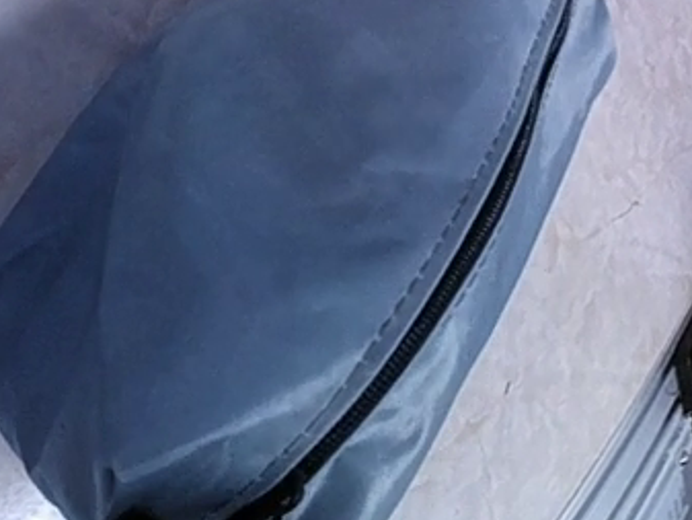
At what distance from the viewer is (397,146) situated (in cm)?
12.6

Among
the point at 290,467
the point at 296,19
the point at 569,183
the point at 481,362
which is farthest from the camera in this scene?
the point at 569,183

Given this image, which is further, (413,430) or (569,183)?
(569,183)

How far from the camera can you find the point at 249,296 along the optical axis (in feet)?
0.346

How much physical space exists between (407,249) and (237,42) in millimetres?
62

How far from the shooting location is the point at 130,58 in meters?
0.184

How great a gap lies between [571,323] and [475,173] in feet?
0.774

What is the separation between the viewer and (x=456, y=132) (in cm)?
13.1

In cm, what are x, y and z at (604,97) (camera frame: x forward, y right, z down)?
(37.8, 14.4, -8.7)

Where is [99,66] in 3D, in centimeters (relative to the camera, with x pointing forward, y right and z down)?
(18.1, -6.5, -5.1)

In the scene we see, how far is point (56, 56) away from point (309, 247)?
10.4 cm

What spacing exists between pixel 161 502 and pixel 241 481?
0.46 inches

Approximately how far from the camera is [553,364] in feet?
1.081

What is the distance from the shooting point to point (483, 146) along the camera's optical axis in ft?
0.433

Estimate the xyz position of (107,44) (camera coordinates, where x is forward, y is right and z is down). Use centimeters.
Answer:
(18.2, -6.3, -5.8)

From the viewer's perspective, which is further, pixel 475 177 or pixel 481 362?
pixel 481 362

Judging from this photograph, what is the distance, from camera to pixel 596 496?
0.363m

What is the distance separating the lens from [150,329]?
10.2 centimetres

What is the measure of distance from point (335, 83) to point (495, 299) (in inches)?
2.05

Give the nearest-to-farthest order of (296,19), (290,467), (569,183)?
(290,467) < (296,19) < (569,183)

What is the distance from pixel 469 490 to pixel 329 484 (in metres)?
0.197

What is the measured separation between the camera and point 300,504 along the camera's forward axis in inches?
4.02

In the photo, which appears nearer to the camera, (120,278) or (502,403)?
(120,278)
